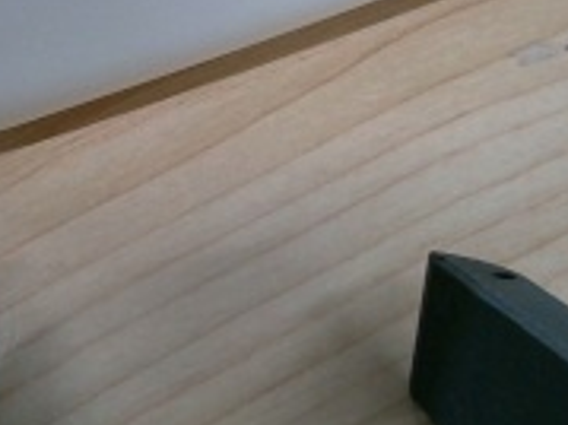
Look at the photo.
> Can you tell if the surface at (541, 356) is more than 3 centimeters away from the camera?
Yes
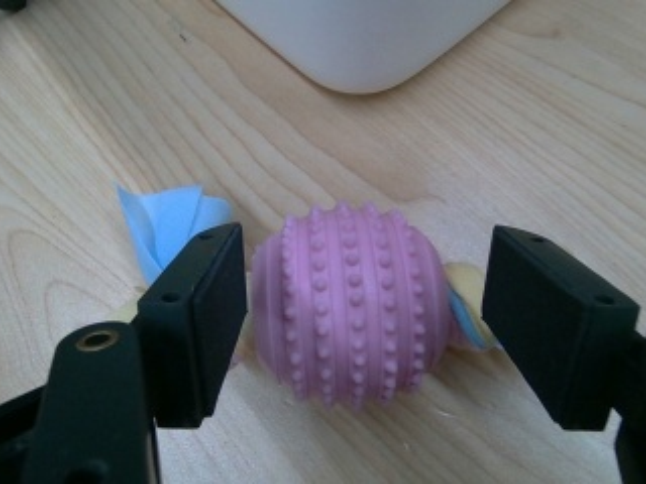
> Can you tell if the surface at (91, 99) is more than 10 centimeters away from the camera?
Yes
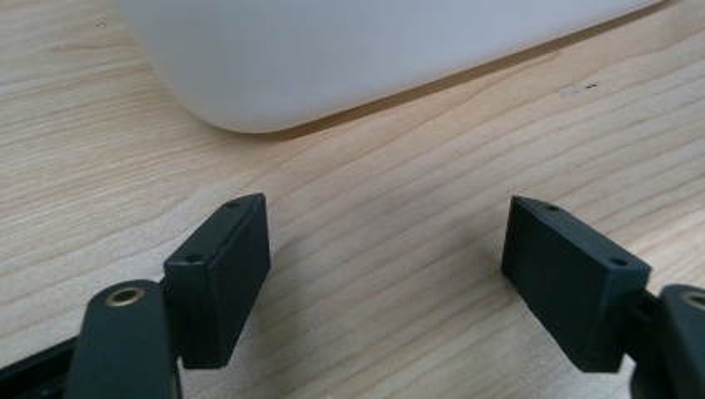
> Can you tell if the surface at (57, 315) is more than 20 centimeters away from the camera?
No
